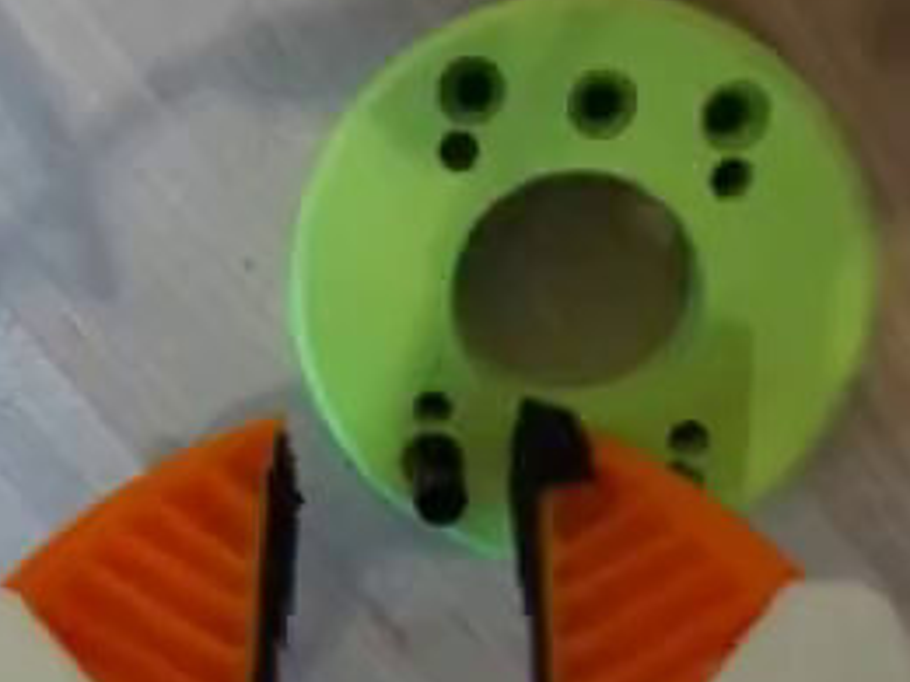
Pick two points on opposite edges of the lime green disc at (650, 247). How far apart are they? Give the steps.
Physical span ~ 9.0 cm
Edge pixels: (293, 315), (867, 206)
Span in pixels = sqrt((867 - 293)**2 + (315 - 206)**2) = 584 px
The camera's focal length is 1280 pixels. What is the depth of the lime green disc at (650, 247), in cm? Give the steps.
Depth = focal length * physical span / span in pixels = 1280 * 9.0 / 584 = 19.7 cm
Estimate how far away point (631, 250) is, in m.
0.215
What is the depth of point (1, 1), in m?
0.215
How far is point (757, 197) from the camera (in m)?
0.194
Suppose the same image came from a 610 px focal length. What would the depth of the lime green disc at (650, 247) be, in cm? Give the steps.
Depth = focal length * physical span / span in pixels = 610 * 9.0 / 584 = 9.4 cm
